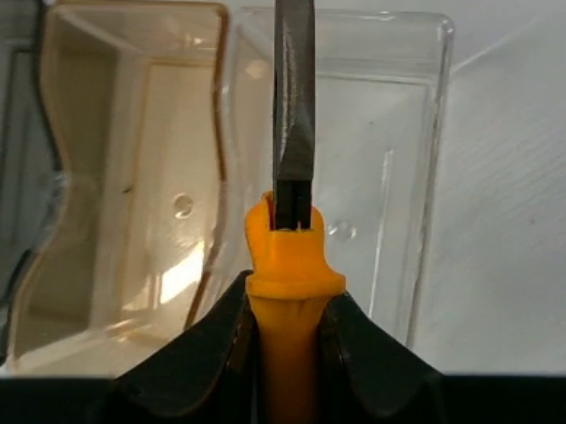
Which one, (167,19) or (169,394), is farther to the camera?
(167,19)

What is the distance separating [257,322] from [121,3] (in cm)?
16.6

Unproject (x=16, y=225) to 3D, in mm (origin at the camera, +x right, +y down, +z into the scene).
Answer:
(-145, 7, 314)

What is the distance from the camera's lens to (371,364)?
0.08 m

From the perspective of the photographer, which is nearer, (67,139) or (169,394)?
(169,394)

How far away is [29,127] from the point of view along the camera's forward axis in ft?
1.02

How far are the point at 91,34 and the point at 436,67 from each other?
0.15 metres

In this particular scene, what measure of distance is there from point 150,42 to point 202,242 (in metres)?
0.10

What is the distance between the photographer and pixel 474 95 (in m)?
0.25

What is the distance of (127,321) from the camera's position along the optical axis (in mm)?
295

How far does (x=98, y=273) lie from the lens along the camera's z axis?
0.968ft

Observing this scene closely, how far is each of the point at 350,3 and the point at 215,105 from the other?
3.72 inches

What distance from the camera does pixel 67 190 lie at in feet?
0.84

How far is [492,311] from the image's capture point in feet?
0.80

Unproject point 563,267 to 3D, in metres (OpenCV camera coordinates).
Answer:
(0.116, 0.023, 0.236)

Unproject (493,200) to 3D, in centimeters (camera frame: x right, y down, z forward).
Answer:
(9.0, -0.5, 24.4)

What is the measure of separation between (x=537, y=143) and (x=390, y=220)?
0.229 feet

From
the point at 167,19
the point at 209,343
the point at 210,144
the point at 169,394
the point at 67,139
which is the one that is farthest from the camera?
the point at 210,144

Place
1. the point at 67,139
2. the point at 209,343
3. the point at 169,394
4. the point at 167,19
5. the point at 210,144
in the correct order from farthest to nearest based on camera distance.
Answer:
the point at 210,144 → the point at 67,139 → the point at 167,19 → the point at 209,343 → the point at 169,394

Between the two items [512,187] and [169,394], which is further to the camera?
[512,187]

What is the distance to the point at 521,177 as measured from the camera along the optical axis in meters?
0.24

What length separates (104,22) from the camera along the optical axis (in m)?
0.25

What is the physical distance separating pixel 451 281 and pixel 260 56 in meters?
0.13
